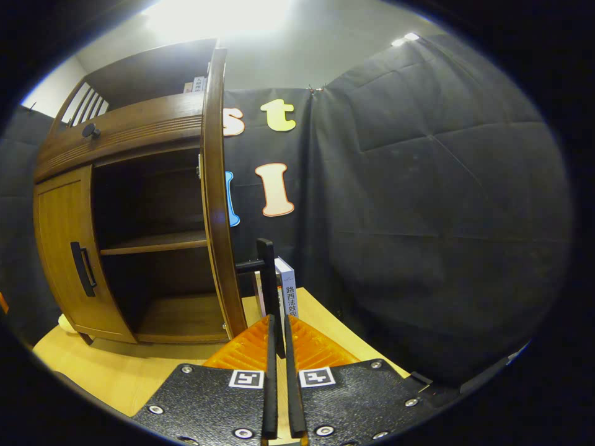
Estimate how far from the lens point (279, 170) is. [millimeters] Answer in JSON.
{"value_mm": 1139}

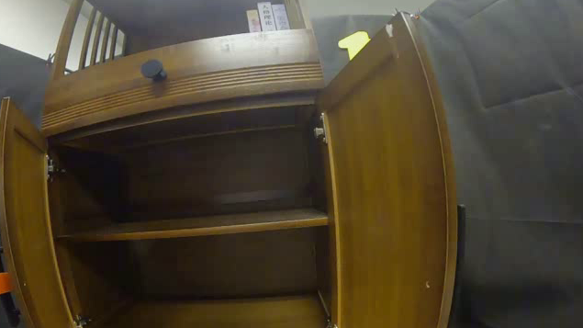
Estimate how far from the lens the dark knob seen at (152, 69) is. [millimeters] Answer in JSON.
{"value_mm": 421}

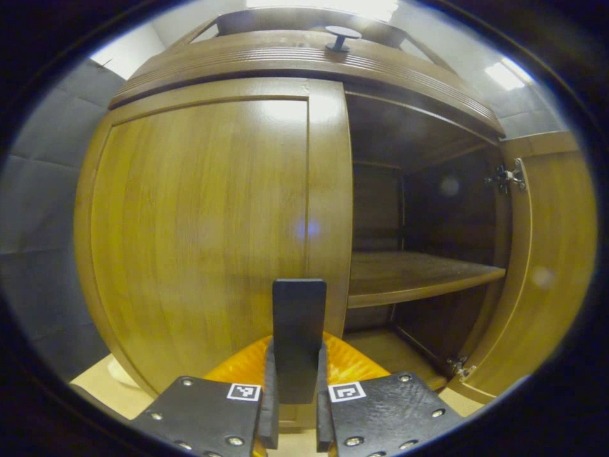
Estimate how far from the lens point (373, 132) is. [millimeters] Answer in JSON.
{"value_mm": 301}

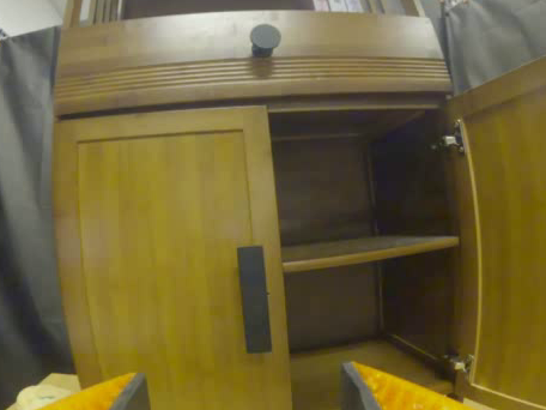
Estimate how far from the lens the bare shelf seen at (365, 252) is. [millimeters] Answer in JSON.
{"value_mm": 527}

